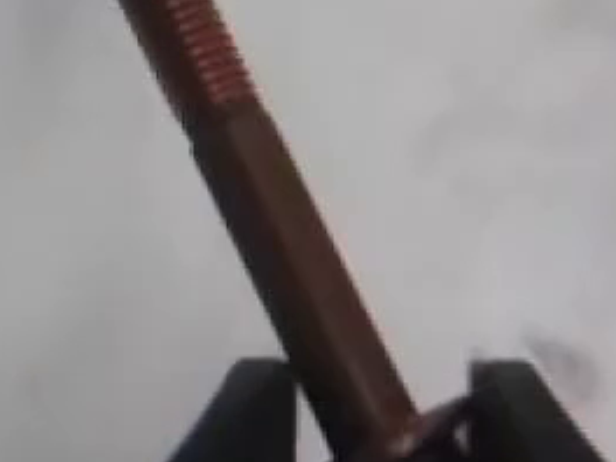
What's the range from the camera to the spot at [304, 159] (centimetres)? 23.2 centimetres
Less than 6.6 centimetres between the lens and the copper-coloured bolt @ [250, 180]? no
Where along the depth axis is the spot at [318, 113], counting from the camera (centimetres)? 22.8 centimetres
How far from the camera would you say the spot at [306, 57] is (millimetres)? 222 millimetres
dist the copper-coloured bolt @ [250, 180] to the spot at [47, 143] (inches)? 4.3 inches
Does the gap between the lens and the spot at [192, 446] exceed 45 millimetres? yes
